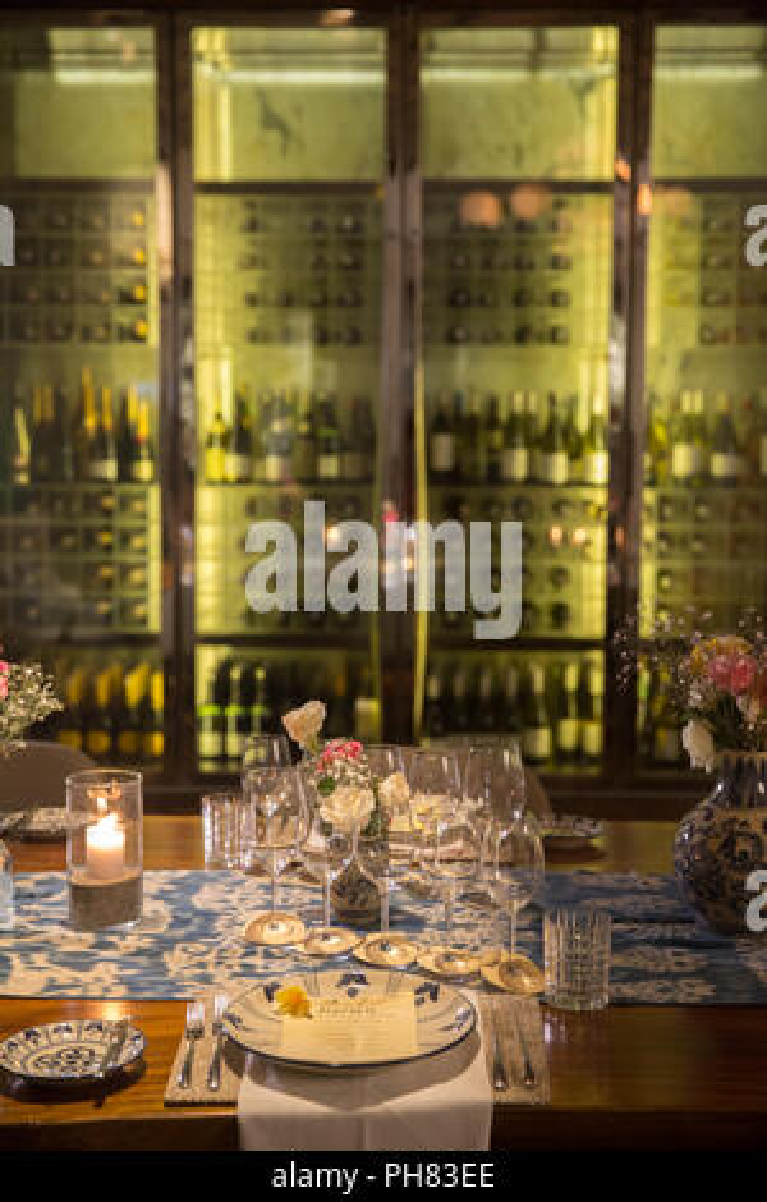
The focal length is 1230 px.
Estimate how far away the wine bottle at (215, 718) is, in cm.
393.4
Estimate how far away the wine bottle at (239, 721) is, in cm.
394.9
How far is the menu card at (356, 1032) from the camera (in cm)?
124.4
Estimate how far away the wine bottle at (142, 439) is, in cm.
385.9
